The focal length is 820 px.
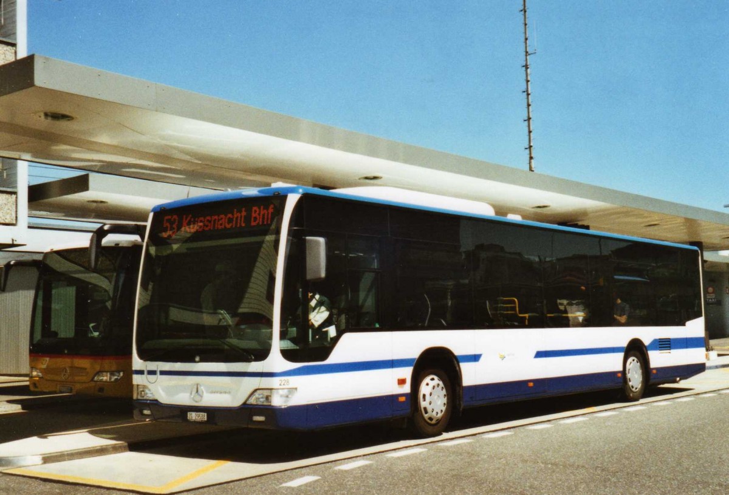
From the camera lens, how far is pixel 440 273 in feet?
36.2

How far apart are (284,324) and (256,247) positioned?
36.9 inches

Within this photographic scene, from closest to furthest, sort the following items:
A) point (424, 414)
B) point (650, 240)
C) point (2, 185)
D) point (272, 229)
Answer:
point (272, 229) → point (424, 414) → point (650, 240) → point (2, 185)

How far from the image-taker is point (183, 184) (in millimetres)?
19859

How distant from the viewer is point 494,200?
21.2m

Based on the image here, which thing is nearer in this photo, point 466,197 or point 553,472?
point 553,472

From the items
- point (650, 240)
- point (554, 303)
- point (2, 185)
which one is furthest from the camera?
point (2, 185)

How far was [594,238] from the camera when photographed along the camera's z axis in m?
14.7

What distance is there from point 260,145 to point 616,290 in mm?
7052

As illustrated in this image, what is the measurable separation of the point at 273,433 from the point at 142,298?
10.2 feet

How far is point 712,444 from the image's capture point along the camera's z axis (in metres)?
9.66

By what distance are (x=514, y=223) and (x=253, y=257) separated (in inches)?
205

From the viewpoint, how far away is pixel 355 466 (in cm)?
845

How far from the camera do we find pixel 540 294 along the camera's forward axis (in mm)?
12977

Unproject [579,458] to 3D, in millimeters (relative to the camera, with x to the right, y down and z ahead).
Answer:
(2310, 2267, 8758)

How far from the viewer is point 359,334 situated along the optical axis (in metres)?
9.55

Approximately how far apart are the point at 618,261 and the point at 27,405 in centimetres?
1114

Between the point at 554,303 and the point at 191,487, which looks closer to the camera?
the point at 191,487

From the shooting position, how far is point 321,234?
928cm

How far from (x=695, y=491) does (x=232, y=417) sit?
4636 millimetres

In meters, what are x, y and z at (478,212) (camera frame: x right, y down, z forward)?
(1.69, -0.52, 12.12)

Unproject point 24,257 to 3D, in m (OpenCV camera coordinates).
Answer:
(-9.25, 0.28, 22.22)

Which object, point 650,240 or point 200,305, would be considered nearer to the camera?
point 200,305
